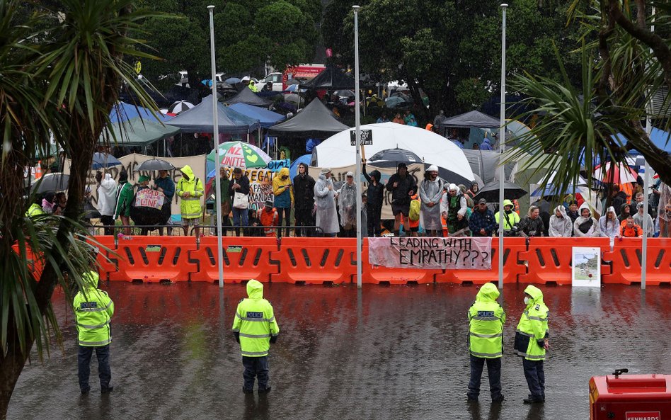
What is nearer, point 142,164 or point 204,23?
point 142,164

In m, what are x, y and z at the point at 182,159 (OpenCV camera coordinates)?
(-4.21, -1.38, 24.78)

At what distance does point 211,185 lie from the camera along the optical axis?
2555 centimetres

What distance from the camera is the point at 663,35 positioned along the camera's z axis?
9125 millimetres

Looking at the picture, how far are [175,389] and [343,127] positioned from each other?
59.7 feet

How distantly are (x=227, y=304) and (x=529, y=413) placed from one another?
25.6ft

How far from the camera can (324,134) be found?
29812 millimetres

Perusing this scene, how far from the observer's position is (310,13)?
47938 mm

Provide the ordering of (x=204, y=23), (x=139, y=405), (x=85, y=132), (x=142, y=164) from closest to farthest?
(x=85, y=132) → (x=139, y=405) → (x=142, y=164) → (x=204, y=23)

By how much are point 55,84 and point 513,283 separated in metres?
14.9

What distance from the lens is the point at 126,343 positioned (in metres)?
15.0

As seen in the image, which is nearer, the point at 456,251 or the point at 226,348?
the point at 226,348

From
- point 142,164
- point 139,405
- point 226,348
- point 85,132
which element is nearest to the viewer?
point 85,132

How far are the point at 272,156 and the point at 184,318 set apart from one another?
750 inches

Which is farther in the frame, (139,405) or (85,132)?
(139,405)

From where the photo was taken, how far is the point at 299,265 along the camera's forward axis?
1977 centimetres

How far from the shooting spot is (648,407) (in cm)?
930

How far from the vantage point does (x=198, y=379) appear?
13.0 meters

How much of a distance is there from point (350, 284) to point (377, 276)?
2.00 feet

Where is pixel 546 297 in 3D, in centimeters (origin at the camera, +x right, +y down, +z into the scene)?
(425, 177, 1816)

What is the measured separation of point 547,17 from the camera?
3719 cm

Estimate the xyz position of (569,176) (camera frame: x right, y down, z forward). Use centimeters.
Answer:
(179, -25, 690)

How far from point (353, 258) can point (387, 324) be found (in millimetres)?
3616
